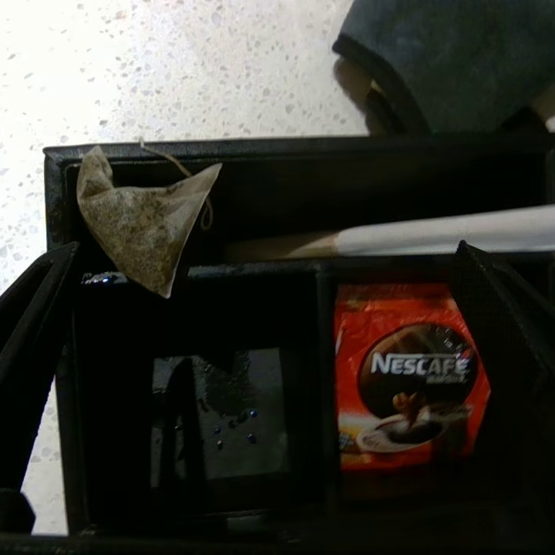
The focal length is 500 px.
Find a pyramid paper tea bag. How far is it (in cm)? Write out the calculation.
Location: (138, 219)
Edges: (77, 198), (191, 230)
Span in the image = √((191 − 77)² + (230 − 198)²) = 118 px
True span ≈ 3.2 cm
Distance = focal length × true span ÷ span in the image = 500 × 3.2 ÷ 118 = 13.6 cm
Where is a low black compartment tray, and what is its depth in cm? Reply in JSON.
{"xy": [304, 165], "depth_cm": 15.2}
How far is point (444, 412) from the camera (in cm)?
18.4
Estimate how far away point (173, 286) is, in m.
0.144
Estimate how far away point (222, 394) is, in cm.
20.9
